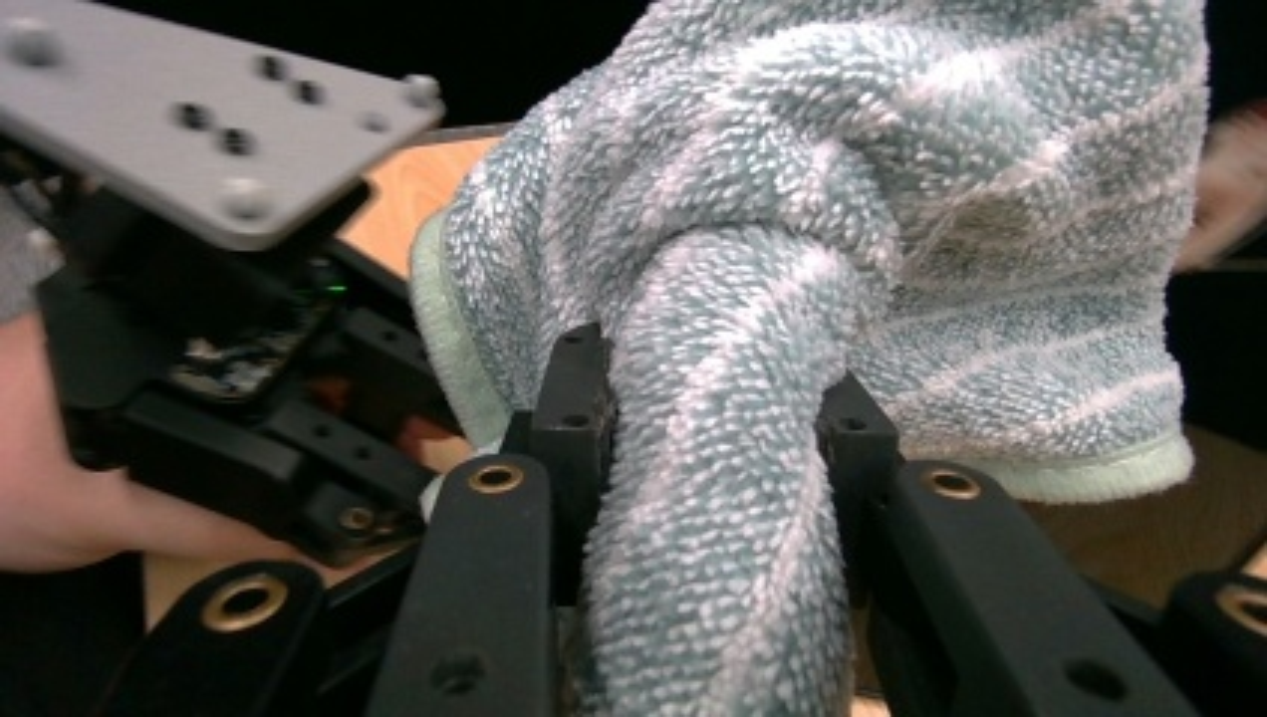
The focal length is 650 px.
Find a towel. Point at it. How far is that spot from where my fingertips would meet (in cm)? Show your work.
Where the fingertips would meet: at (683, 396), depth ~ 11.2 cm
Towel: at (835, 225), depth ~ 8.5 cm
Ahead = object depth - fingertip depth = 8.5 - 11.2 = -2.7 cm
Right of the fingertips ~ 1.8 cm
Down from the fingertips ~ -2.4 cm
Distance = sqrt(ahead**2 + right**2 + down**2) = sqrt((-2.7)**2 + 1.8**2 + (-2.4)**2) = 4.0 cm
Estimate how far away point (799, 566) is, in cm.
6.8
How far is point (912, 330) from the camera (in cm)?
10.4
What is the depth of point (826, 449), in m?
0.079
